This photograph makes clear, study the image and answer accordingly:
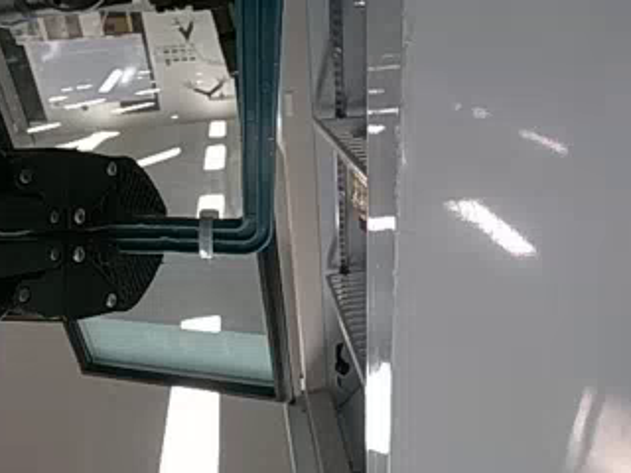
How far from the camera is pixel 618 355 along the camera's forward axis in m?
0.215

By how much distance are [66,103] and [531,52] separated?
87.6 centimetres

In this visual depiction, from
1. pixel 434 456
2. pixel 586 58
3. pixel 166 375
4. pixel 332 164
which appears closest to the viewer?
pixel 586 58

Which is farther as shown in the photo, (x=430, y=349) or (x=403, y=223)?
(x=430, y=349)

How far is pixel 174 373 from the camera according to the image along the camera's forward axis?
998 millimetres

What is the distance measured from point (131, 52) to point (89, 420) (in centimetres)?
125.7

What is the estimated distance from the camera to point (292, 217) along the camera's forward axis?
29.46 inches

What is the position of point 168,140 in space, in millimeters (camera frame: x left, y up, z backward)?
(288, 188, -824)

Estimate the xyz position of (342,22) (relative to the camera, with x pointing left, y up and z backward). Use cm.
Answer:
(-3.8, 31.1, -61.8)

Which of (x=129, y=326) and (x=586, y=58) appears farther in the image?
(x=129, y=326)

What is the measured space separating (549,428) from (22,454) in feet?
6.104

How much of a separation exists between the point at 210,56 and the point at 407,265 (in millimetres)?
694

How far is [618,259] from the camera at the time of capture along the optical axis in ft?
0.629

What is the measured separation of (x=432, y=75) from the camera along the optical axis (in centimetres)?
16.1

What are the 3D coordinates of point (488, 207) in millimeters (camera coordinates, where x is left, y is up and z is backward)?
(-73, 12, -185)

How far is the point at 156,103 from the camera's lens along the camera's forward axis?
79.7cm

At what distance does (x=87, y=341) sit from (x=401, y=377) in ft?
3.231

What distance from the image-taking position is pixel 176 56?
757mm

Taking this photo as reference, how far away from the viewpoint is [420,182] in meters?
0.180

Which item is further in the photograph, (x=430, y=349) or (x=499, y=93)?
(x=430, y=349)

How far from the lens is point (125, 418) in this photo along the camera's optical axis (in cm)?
141.6

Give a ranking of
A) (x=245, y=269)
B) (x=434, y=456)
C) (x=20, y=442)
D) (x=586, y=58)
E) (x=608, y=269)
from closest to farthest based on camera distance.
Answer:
(x=586, y=58), (x=608, y=269), (x=434, y=456), (x=245, y=269), (x=20, y=442)

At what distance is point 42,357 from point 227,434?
0.658 m
